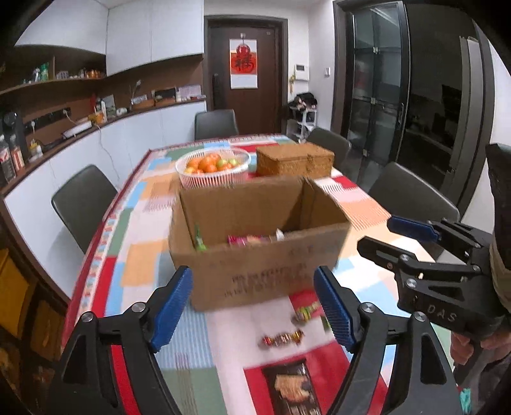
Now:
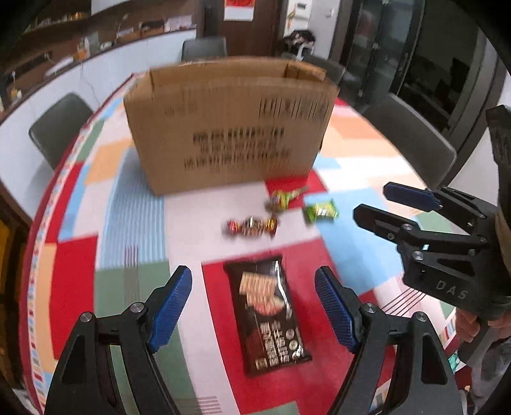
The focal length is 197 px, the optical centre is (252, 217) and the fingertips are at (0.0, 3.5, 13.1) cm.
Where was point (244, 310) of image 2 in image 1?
[279, 400]
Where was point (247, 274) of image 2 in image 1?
[280, 375]
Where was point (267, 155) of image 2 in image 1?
[292, 280]
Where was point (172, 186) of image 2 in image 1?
[212, 305]
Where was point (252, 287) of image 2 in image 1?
[284, 384]
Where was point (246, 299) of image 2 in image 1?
[280, 393]
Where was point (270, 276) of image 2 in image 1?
[298, 375]
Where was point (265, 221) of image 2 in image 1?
[292, 334]
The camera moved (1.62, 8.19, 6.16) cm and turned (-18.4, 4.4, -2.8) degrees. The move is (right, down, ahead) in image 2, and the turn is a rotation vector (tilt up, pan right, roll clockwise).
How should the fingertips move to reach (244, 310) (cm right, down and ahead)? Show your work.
Match in image 1: (279, 400)
Lens distortion: too large to triangulate
Depth ≈ 17.4 cm
Right of the camera ≈ -0.8 cm
Down from the camera ≈ 8.9 cm
From the fingertips = (right, down, depth) - fingertips = (-0.8, 8.9, 17.4) - (0.0, 3.5, 13.1) = (-0.8, 5.4, 4.3) cm
Would closing now pinch that exact spot? no
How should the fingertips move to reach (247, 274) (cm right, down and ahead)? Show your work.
Match in image 1: (280, 375)
Lens distortion: too large to triangulate
Depth ≈ 19.4 cm
Right of the camera ≈ -0.5 cm
Down from the camera ≈ 5.8 cm
From the fingertips = (right, down, depth) - fingertips = (-0.5, 5.8, 19.4) - (0.0, 3.5, 13.1) = (-0.5, 2.3, 6.3) cm
Would closing now pinch that exact spot? no
